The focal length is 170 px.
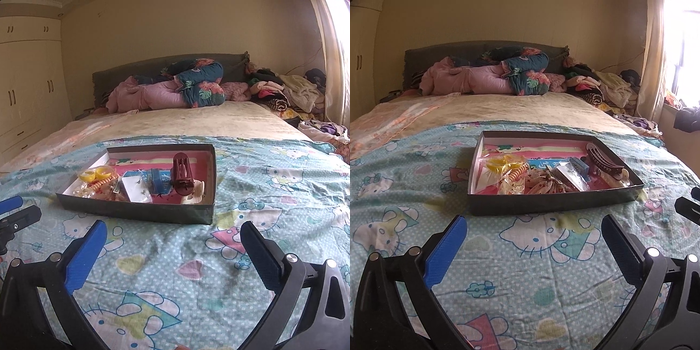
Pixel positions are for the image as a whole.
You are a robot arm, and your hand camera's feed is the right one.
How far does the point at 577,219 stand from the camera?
0.229 meters

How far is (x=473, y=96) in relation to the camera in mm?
1041

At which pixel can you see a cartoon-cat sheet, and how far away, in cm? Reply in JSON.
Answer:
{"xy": [399, 215], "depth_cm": 18.8}

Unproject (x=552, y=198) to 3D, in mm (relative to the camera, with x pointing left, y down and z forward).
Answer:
(-37, 32, 221)

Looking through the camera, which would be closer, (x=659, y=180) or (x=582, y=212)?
(x=582, y=212)

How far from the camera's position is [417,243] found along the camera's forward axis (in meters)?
0.164

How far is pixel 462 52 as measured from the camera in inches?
58.88

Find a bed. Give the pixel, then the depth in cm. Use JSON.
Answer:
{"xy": [507, 113], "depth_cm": 66.0}

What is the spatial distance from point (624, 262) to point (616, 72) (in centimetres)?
274.7

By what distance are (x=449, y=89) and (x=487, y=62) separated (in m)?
0.556

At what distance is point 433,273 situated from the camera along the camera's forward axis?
61 mm

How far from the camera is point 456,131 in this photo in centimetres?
45.4

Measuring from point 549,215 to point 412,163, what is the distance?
0.297 m

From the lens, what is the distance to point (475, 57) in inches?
60.98

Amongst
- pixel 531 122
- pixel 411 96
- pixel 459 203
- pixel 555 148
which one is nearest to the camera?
pixel 459 203

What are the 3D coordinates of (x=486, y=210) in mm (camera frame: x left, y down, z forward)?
(51, 47, 216)

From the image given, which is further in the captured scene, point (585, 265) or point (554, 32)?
point (554, 32)

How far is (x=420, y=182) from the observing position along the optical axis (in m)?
0.260

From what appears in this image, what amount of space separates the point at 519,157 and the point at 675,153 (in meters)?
1.832
